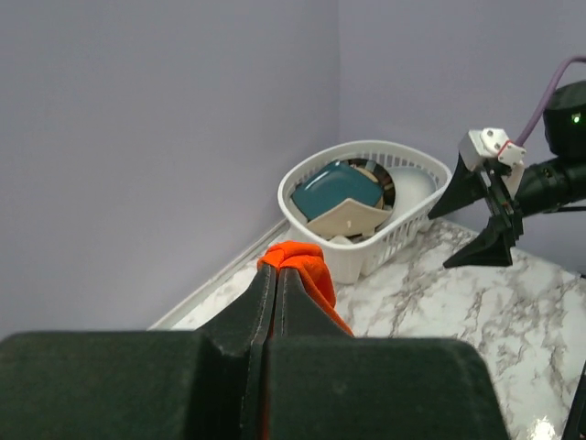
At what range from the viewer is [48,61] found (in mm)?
479

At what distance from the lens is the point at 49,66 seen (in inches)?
18.96

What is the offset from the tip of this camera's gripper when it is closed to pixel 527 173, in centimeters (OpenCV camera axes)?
(27.3, -7.7, 25.9)

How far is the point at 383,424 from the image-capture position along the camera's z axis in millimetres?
28

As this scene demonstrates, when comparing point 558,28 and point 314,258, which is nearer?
point 314,258

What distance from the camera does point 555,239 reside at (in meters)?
0.826

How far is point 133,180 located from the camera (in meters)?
0.641

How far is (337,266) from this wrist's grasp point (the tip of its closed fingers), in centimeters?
64.6

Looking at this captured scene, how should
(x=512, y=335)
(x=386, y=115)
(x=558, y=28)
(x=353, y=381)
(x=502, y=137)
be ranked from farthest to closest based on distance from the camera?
(x=386, y=115) > (x=512, y=335) > (x=558, y=28) > (x=502, y=137) > (x=353, y=381)

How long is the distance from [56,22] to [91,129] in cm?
14.6

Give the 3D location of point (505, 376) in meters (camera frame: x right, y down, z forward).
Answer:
(0.391, 0.282, 0.659)

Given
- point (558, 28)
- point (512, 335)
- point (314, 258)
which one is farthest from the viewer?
point (512, 335)

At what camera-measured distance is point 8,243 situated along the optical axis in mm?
526

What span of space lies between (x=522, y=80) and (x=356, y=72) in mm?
392

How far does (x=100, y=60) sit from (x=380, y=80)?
65.1 centimetres

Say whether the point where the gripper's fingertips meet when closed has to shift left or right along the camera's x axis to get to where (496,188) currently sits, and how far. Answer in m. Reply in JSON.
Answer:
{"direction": "right", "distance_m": 0.230}

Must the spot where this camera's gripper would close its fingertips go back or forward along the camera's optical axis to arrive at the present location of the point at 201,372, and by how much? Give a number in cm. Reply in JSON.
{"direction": "back", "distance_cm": 10.8}

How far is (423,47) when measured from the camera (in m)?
0.800

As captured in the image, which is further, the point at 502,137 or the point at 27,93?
the point at 27,93

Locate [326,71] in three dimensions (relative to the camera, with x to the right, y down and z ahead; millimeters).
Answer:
(81, -400, 933)

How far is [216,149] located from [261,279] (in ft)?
2.231

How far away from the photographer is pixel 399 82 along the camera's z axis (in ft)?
2.900

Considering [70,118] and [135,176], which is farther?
[135,176]

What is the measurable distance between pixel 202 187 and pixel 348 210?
1.030ft

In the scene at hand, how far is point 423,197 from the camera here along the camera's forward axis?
0.908 metres

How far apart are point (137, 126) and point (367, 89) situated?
1.993ft

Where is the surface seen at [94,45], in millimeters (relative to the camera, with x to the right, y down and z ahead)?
(-290, -259, 513)
